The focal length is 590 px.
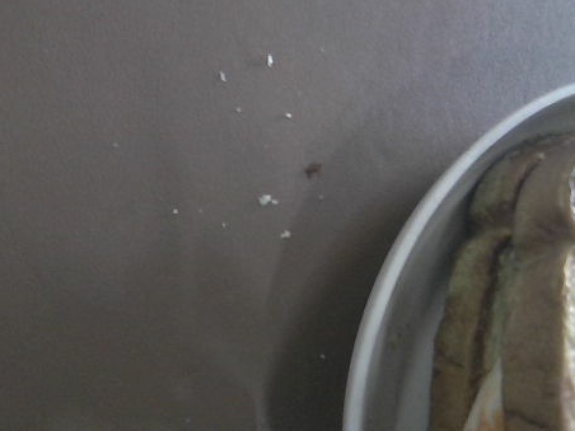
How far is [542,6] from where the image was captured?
194 millimetres

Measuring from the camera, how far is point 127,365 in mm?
154

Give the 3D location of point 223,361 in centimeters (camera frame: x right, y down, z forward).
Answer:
(-1.7, 3.9, 16.3)

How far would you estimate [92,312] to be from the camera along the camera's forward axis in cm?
15.0

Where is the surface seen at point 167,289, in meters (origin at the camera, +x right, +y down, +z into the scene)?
(-0.031, 0.019, 0.156)

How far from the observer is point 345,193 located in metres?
0.17

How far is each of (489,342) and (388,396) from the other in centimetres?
3.4

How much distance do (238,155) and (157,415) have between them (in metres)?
0.07

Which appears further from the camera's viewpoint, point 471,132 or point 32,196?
point 471,132

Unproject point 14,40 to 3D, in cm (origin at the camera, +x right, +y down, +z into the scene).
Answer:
(-6.5, -4.2, 14.0)

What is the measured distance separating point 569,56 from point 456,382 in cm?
11.8

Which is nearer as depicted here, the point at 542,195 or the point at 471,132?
the point at 542,195

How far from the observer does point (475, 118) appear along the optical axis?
0.613 ft

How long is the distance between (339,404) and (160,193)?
0.263 feet

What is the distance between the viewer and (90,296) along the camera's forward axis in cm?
15.0

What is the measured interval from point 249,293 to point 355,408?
4.2cm

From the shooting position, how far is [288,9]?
0.16m

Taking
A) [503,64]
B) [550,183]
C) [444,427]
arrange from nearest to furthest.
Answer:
[550,183] < [444,427] < [503,64]

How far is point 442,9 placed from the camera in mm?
180

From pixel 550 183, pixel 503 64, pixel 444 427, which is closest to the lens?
pixel 550 183

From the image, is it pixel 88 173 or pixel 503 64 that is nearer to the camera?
pixel 88 173

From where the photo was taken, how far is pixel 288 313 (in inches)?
6.63

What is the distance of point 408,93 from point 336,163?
3.3 centimetres
